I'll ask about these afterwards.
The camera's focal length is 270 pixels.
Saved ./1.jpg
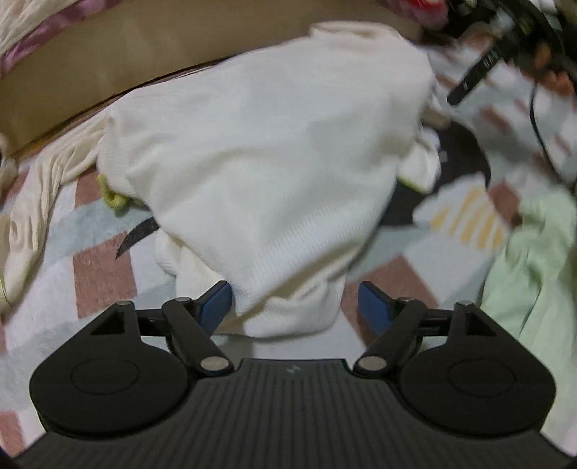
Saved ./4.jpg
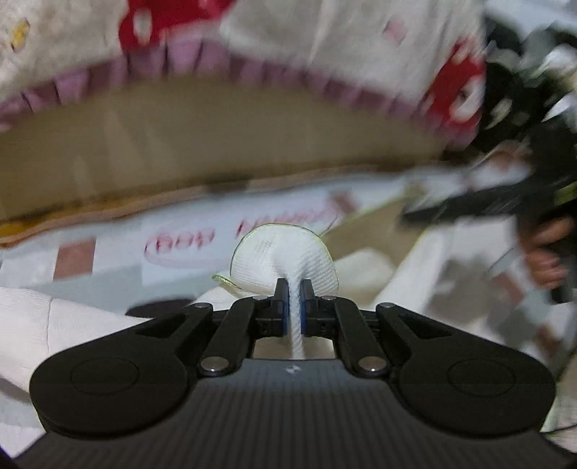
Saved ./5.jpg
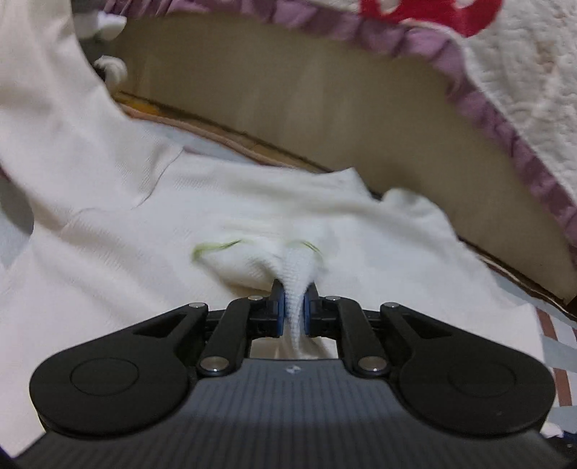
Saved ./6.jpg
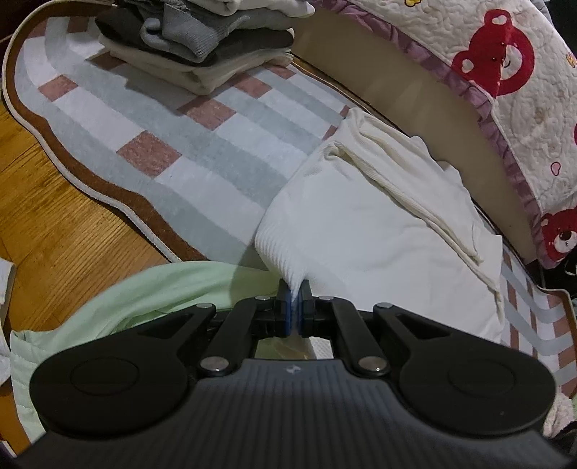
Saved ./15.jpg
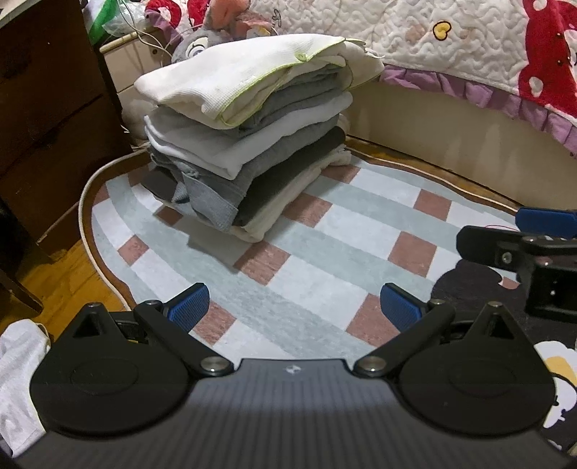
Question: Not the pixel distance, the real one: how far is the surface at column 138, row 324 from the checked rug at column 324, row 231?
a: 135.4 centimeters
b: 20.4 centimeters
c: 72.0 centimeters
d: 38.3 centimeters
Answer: d

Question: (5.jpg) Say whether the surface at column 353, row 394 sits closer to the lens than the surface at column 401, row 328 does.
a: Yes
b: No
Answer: a

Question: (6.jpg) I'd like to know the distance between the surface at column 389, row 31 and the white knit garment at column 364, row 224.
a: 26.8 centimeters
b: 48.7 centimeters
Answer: b

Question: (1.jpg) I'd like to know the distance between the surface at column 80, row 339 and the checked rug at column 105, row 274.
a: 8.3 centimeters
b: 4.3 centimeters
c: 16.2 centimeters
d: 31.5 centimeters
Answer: c

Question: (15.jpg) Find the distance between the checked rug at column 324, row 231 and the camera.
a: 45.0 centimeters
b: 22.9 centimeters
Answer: a

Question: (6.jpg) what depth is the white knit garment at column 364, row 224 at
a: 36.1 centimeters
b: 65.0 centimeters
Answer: a

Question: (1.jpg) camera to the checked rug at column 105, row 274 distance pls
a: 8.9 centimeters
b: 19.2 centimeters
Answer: b

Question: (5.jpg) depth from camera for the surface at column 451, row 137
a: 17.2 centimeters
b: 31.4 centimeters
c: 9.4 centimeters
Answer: b

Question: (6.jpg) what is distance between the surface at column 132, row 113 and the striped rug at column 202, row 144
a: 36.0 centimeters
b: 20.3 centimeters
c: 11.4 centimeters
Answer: c

